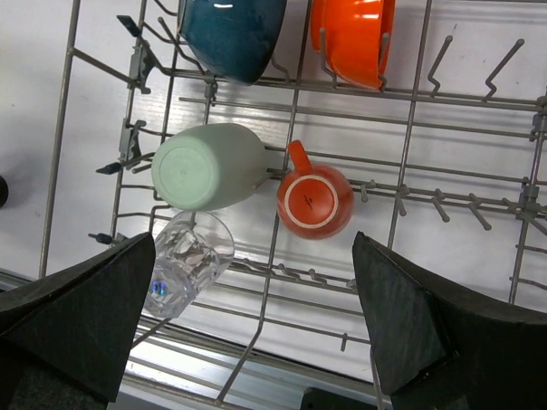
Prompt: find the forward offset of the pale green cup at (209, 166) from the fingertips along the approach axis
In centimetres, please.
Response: 9cm

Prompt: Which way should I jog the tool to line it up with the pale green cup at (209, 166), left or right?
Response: left

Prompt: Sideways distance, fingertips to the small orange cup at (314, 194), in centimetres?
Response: right: 4cm

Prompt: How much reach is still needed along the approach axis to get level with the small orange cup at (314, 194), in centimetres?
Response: 8cm

